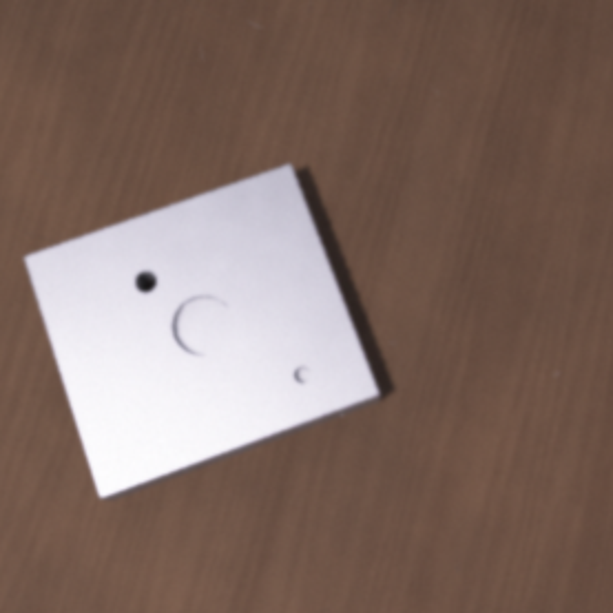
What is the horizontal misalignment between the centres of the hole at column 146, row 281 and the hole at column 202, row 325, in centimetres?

2.5

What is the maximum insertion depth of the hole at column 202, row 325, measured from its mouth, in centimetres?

0.4

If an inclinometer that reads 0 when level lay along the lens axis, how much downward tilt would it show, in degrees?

76

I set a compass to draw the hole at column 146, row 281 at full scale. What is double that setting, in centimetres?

0.8

